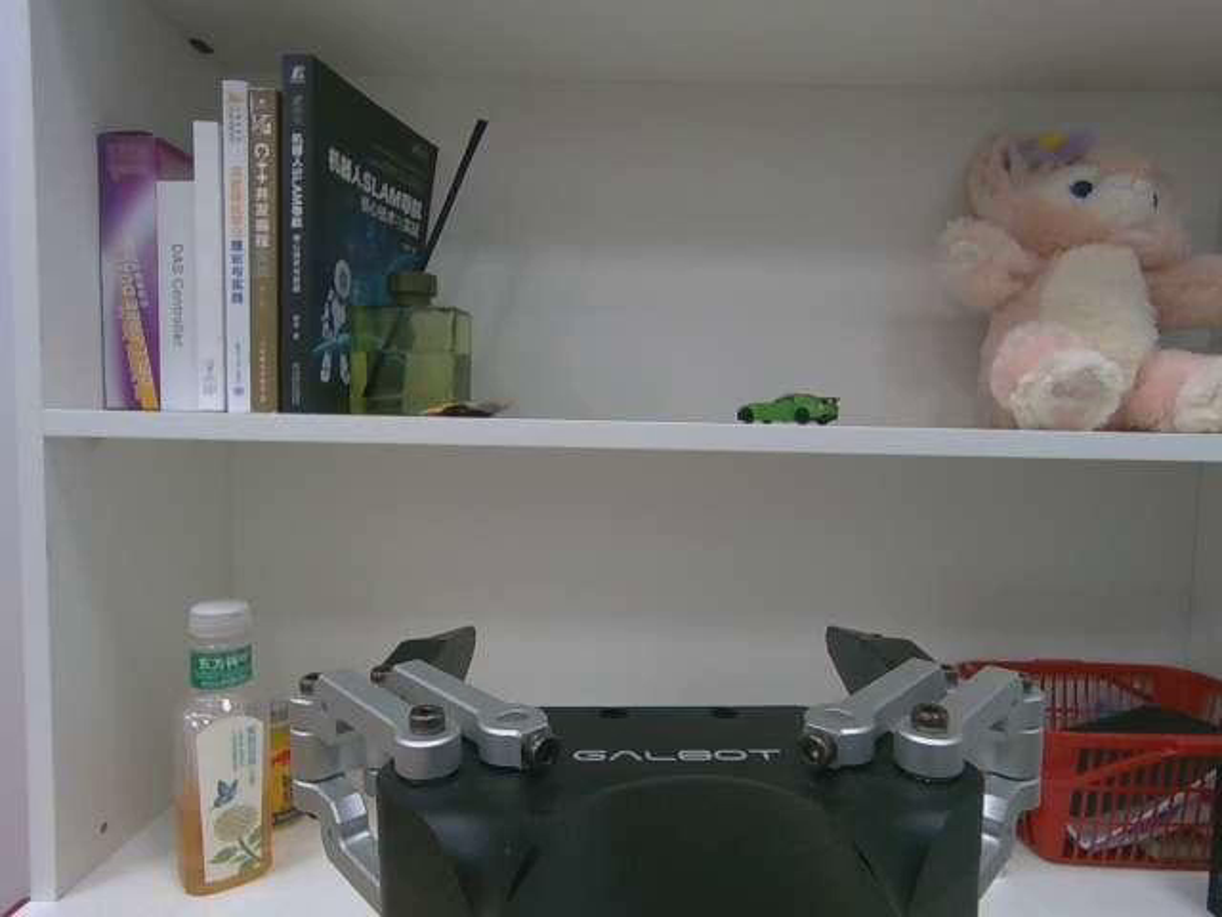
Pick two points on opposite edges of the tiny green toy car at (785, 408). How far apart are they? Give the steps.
Real span ≈ 7.6 cm
Edges: (741, 407), (837, 410)
Apparent span = sqrt((837 - 741)^2 + (410 - 407)^2) = 96 px
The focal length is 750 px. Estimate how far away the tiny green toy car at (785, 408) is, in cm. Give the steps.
Distance from the camera = focal length * real span / apparent span = 750 * 7.6 / 96 = 59.4 cm
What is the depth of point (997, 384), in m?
0.572
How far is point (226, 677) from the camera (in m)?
0.544
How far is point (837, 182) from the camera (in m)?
0.724
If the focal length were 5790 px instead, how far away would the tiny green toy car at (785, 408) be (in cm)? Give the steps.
Distance from the camera = focal length * real span / apparent span = 5790 * 7.6 / 96 = 458.4 cm
